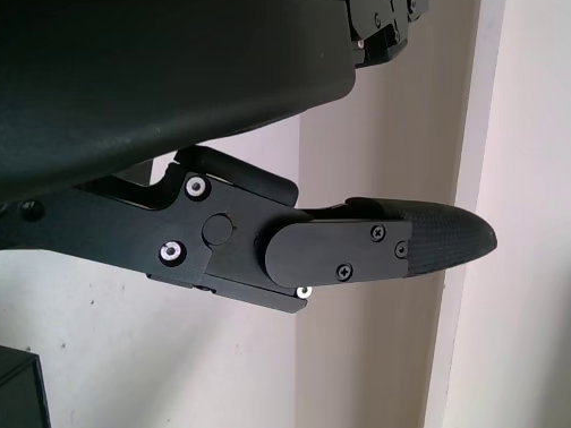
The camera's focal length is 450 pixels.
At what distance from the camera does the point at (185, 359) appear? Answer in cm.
About 28.7 centimetres
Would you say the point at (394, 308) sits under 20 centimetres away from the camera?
Nope
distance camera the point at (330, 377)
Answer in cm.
About 47.5 centimetres
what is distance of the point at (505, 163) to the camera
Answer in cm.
About 37.9 centimetres
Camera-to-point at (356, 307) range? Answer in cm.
About 44.1 centimetres
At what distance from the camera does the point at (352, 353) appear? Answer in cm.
About 46.2 centimetres
